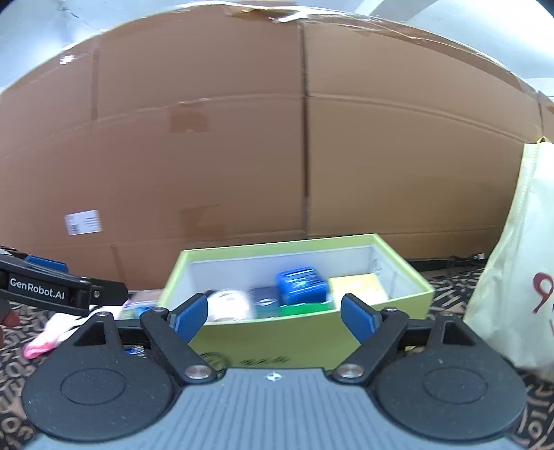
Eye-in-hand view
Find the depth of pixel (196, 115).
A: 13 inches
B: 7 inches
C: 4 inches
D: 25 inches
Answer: A
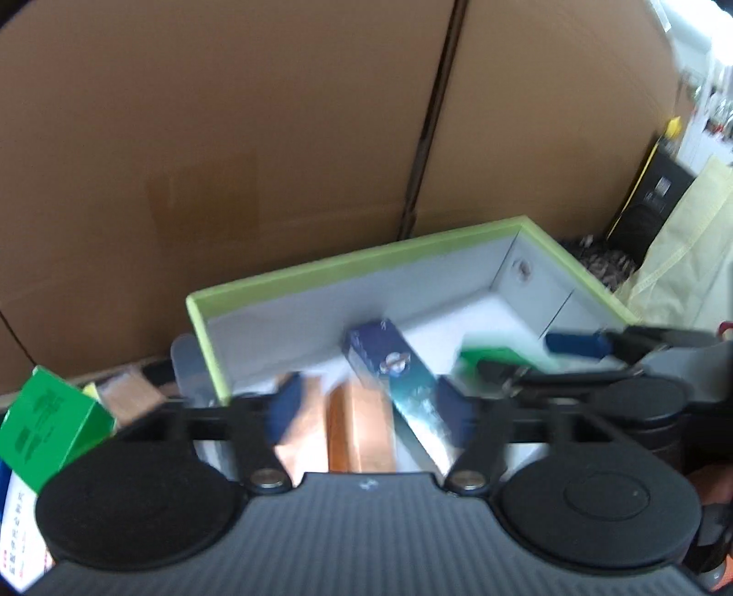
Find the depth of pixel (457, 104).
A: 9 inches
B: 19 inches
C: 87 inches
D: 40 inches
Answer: A
